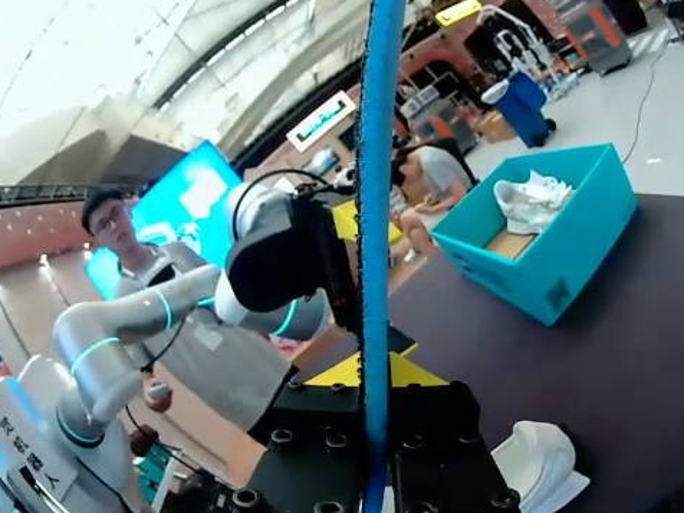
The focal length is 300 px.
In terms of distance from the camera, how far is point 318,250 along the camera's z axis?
261 millimetres

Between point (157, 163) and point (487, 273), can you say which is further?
point (157, 163)

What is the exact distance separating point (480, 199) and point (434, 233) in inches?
6.16

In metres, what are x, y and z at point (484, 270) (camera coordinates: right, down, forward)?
(0.254, 0.028, 0.498)

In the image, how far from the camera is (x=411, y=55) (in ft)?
18.532

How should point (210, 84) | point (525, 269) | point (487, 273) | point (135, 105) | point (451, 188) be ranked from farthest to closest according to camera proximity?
point (210, 84) → point (135, 105) → point (451, 188) → point (487, 273) → point (525, 269)

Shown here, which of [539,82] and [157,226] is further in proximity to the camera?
[539,82]

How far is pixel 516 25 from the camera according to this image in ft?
10.516

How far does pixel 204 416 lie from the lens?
9.079 ft

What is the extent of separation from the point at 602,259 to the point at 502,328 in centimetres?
21.7

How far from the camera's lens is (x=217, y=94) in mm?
5177

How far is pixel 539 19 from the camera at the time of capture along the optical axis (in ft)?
11.865

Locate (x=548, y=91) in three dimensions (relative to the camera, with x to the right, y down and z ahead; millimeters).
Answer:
(3364, -2764, 3615)

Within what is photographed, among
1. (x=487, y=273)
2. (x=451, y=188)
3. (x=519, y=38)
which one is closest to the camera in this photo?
(x=487, y=273)

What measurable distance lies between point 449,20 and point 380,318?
646.6 cm

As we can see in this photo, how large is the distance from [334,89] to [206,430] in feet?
23.184

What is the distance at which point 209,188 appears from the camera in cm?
146.8

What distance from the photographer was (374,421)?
0.072 m

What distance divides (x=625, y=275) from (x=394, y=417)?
0.467 m

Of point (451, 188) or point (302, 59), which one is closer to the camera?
point (451, 188)

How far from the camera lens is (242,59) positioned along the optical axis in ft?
16.084

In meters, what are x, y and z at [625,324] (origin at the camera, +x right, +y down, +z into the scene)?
(0.366, 0.097, 0.259)

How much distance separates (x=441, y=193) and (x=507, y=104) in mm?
1992
